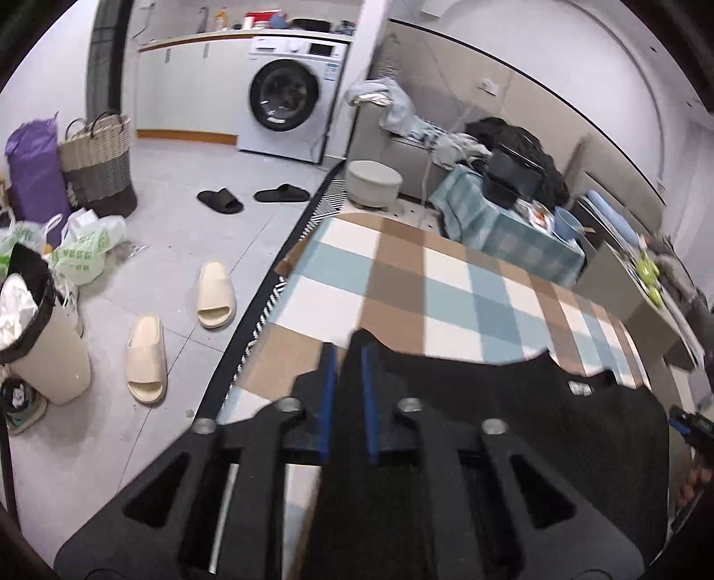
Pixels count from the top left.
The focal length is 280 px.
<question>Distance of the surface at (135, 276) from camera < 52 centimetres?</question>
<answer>no</answer>
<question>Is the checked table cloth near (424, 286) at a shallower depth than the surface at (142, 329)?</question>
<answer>yes</answer>
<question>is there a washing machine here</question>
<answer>yes</answer>
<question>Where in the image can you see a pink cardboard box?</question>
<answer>can't see any pink cardboard box</answer>
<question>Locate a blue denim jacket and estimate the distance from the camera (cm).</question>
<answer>not in view</answer>
